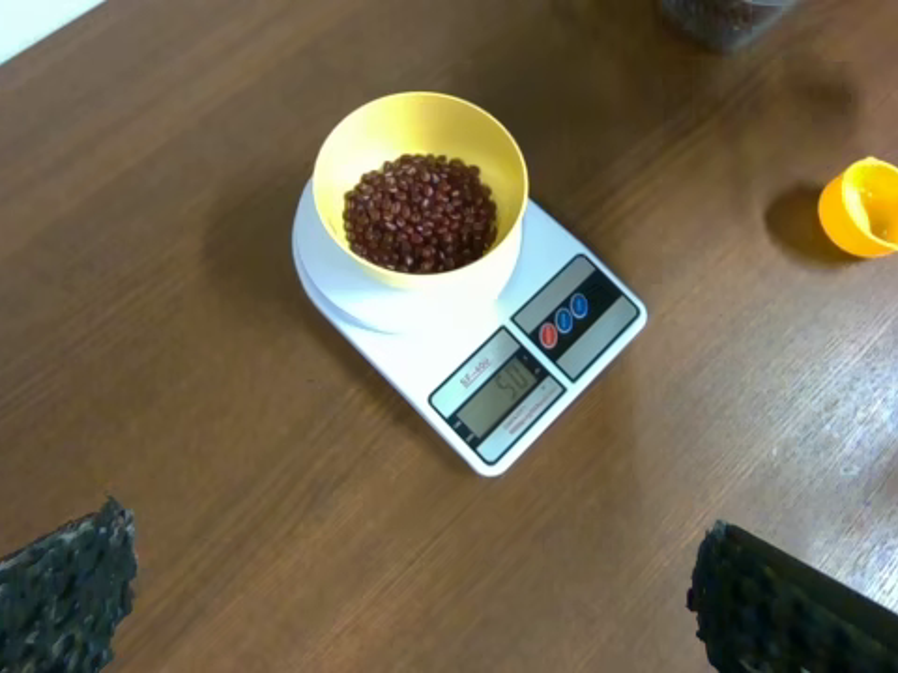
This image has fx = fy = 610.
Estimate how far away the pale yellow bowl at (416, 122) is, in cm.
34.7
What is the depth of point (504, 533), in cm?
35.9
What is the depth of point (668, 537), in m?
0.359
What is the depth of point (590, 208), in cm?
43.3
